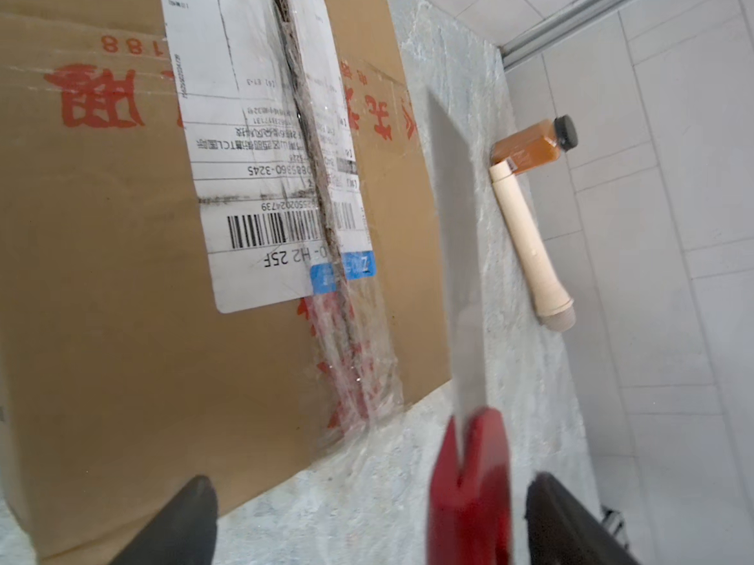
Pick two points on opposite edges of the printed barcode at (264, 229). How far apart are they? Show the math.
Actual span ≈ 3.5 cm
Edges: (229, 233), (319, 224)
Apparent span = √((319 − 229)² + (233 − 224)²) = 90 px
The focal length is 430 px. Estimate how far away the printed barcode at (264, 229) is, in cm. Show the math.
Depth = focal length × actual span ÷ apparent span = 430 × 3.5 ÷ 90 = 16.7 cm
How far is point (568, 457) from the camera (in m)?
0.599
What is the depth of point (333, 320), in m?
0.171
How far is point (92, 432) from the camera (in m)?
0.119
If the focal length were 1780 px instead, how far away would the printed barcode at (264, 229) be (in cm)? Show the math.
Depth = focal length × actual span ÷ apparent span = 1780 × 3.5 ÷ 90 = 69.2 cm
